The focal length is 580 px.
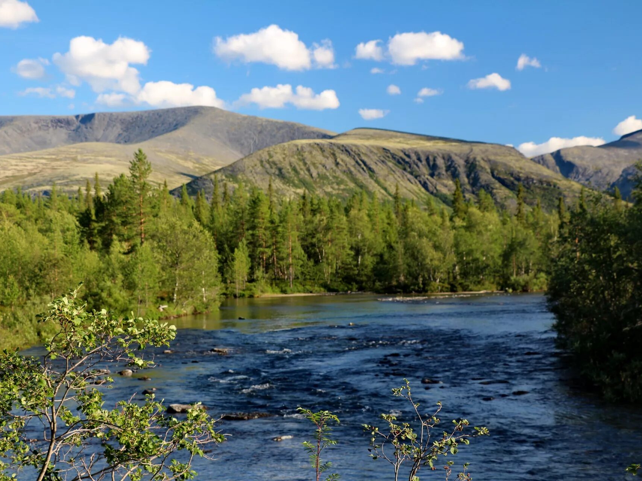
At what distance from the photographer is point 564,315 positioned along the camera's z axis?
40.9 m

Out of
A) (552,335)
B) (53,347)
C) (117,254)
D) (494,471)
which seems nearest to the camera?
(53,347)

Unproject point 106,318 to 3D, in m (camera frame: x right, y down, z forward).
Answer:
(-3.23, 1.17, 8.76)

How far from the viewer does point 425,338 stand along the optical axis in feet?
169

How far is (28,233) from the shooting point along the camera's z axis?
74.4m

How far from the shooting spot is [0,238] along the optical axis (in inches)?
2300

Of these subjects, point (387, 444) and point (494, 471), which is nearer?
point (494, 471)

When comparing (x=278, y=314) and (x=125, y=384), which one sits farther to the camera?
(x=278, y=314)

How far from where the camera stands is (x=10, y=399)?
329 inches

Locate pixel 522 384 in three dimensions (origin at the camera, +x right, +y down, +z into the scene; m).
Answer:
(11.38, 8.16, 32.34)

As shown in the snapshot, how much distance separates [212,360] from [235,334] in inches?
591

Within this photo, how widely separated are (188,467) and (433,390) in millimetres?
24639

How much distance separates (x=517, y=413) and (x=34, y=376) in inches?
913

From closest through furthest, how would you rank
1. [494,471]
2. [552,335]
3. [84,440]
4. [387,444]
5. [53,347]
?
[53,347]
[84,440]
[494,471]
[387,444]
[552,335]

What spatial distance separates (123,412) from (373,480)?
12.4 metres

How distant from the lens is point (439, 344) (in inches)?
1880

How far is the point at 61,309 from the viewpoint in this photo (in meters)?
7.97

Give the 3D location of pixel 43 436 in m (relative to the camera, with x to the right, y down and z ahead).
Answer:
(-11.70, 8.26, 24.54)

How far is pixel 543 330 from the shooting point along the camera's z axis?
52.8 m

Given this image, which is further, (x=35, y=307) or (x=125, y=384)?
(x=35, y=307)

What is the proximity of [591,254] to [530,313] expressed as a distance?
1358 inches

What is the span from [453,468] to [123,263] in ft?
179

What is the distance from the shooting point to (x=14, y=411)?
24943 millimetres
